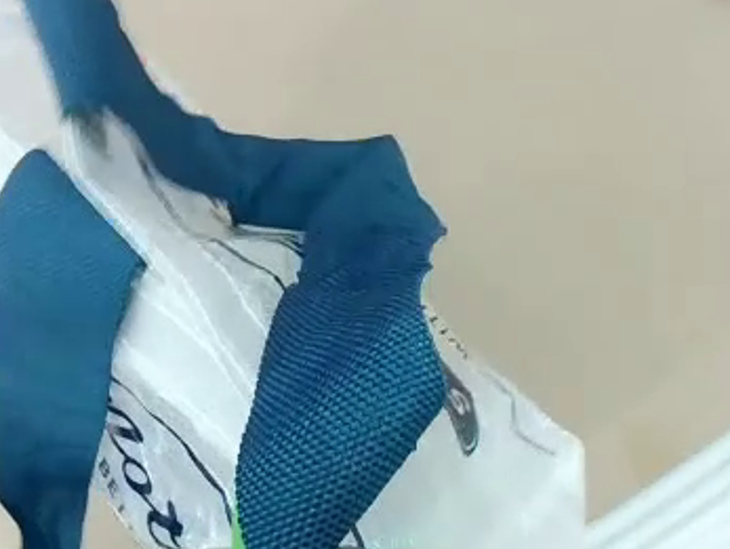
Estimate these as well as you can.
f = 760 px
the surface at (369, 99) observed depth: 488 mm.
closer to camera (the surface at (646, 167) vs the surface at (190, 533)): The surface at (190, 533).
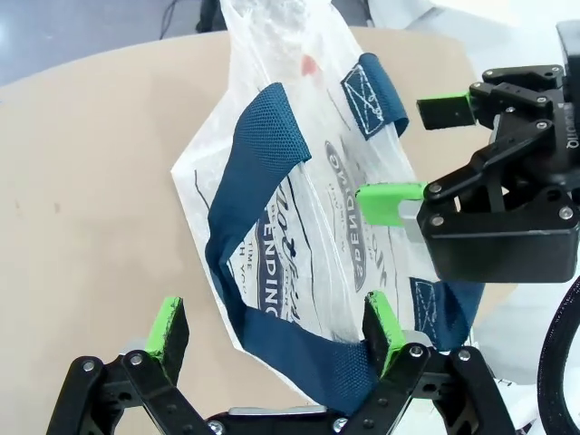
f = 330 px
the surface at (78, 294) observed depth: 329 mm.
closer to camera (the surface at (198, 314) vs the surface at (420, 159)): The surface at (198, 314).
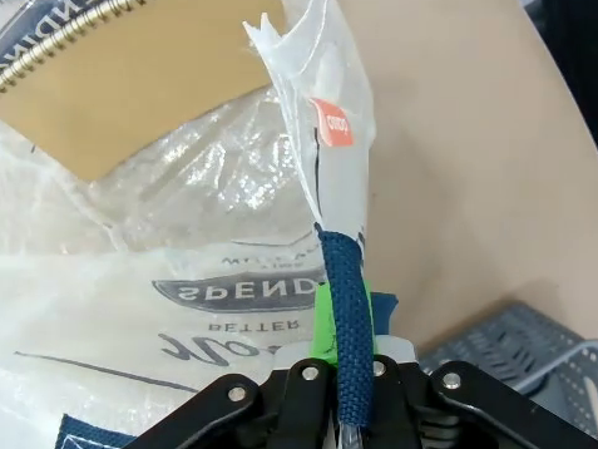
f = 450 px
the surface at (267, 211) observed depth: 374 mm.
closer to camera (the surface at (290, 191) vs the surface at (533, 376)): The surface at (533, 376).
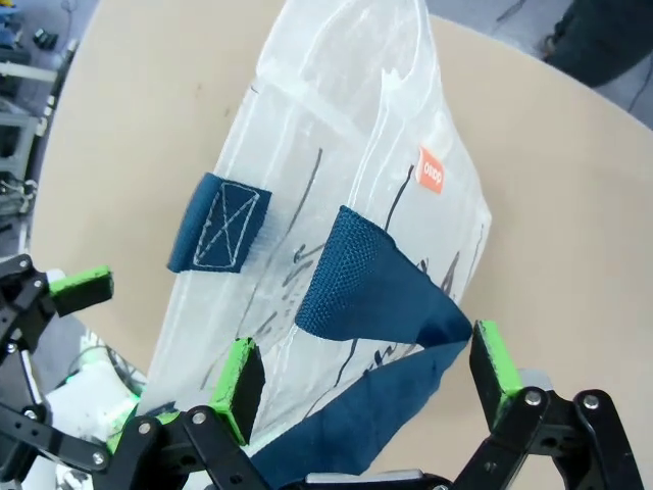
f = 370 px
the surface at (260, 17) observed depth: 385 mm.
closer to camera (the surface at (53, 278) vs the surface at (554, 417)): The surface at (554, 417).
